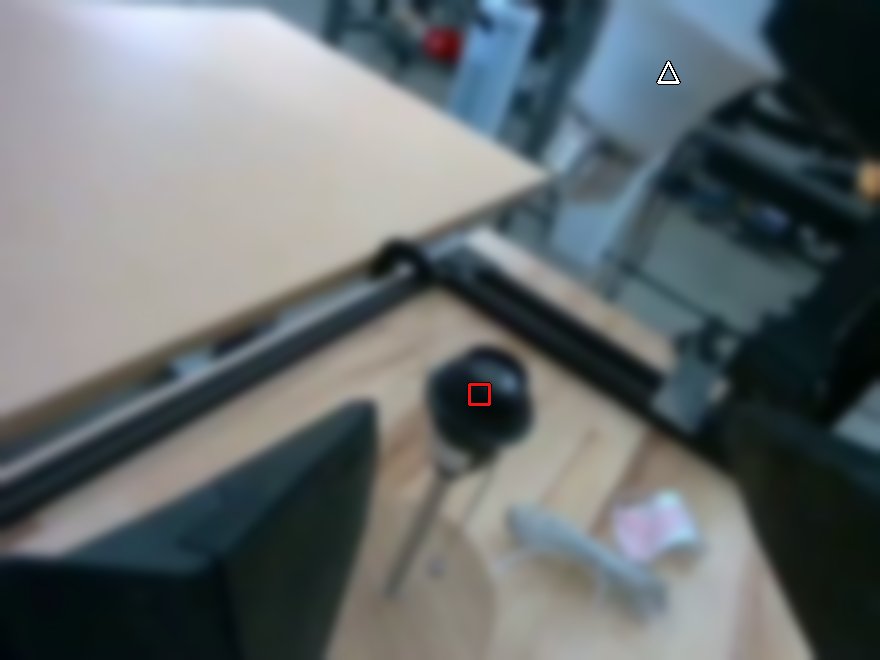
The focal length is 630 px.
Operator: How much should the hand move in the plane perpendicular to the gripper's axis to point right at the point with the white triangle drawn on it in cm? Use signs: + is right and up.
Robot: (3.0, 6.0)
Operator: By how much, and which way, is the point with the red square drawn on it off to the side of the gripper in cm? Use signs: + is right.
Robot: -2.0
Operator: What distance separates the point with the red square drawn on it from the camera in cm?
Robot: 27.7
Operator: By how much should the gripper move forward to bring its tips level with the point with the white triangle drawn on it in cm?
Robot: 6.5
